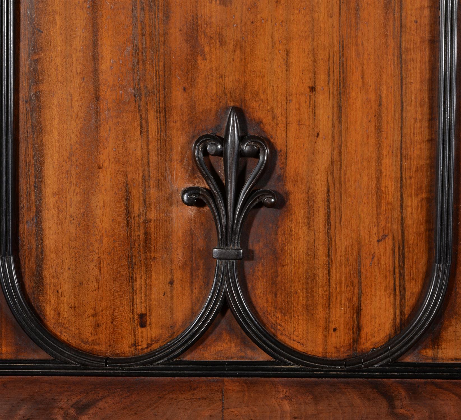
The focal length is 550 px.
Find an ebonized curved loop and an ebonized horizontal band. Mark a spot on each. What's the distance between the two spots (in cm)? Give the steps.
Ebonized curved loop: at (270, 200), depth: about 45.9 cm
Ebonized horizontal band: at (227, 254), depth: about 46.4 cm
Difference in the image plane: about 5.7 cm
Depth difference = 46.4 - 45.9 = 0.5 cm
Straight-line distance = sqrt(difference in the image plane^2 + depth difference^2) = sqrt(5.7^2 + 0.5^2) = 5.7 cm
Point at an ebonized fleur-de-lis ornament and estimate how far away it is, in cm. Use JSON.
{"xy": [229, 217], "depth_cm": 46.3}
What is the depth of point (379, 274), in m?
0.473
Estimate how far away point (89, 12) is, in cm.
46.3
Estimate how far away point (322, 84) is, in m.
0.465
